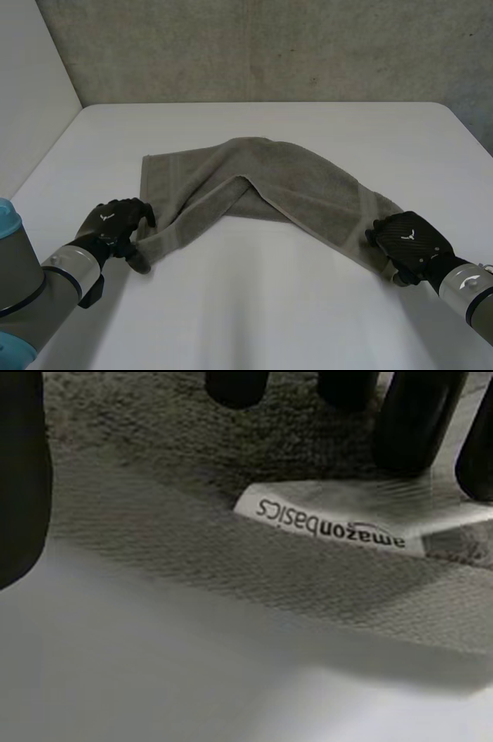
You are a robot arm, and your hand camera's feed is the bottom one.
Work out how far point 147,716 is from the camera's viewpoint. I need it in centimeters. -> 22.0
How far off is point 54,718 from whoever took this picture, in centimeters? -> 20.9
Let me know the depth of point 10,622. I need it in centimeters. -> 21.9
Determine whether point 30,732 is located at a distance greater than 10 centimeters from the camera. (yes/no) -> yes
